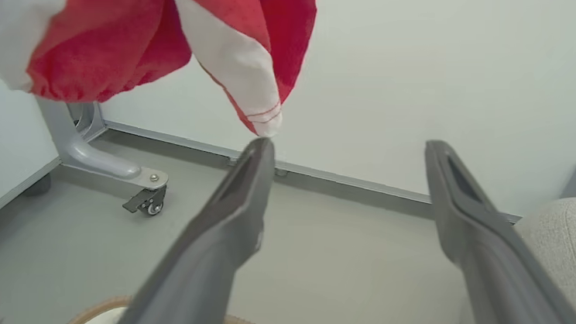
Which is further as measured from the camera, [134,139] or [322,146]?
[134,139]

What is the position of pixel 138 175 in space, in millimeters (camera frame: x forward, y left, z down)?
(755, 278, 23)

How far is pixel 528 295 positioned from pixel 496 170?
26.04 inches

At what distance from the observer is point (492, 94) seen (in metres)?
0.561

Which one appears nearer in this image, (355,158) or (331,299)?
(331,299)

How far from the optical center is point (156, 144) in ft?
3.115

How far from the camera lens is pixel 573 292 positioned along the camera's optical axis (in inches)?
11.33

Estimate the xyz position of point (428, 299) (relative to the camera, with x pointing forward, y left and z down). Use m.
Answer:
(0.635, -0.234, 0.229)

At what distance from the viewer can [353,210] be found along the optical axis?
2.597 ft

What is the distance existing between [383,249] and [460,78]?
1.126 ft

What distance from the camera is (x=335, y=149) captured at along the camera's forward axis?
2.376ft

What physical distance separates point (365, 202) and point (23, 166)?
632mm

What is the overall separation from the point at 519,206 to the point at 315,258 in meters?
0.385

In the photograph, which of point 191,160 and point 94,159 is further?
point 191,160

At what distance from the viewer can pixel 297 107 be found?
0.696 m

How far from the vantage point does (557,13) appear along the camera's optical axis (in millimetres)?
465

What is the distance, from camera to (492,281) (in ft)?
0.216

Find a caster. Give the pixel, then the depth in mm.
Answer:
(153, 206), 760 mm
